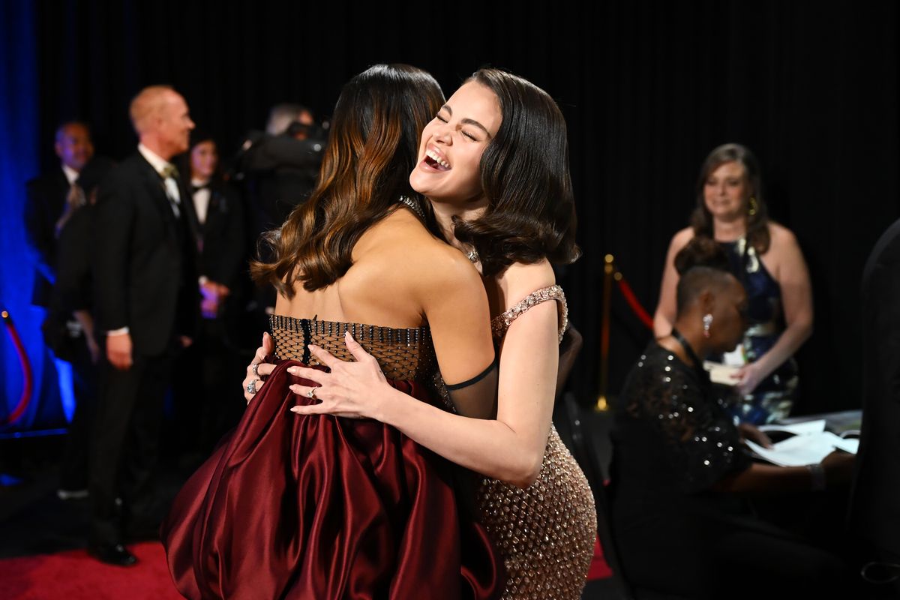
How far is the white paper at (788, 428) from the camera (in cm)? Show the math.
Edges: (760, 431), (825, 425)
Actual size ≈ 20.6 cm
Size in the image = √((825 − 760)² + (431 − 425)²) = 65 px
Focal length ≈ 930 px
Depth = focal length × actual size / size in the image = 930 × 20.6 / 65 = 294.7 cm
